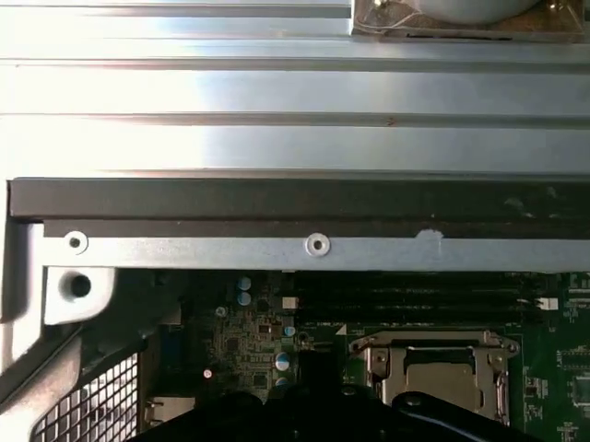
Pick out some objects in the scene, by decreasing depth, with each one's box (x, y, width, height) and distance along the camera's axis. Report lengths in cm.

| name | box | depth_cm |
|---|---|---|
| black RAM slot | [294, 272, 261, 19] | 22.0 |
| black RAM slot | [280, 289, 259, 18] | 22.0 |
| green motherboard | [162, 272, 428, 170] | 22.0 |
| black RAM slot | [296, 306, 247, 19] | 21.9 |
| silver CPU socket | [350, 331, 170, 94] | 21.3 |

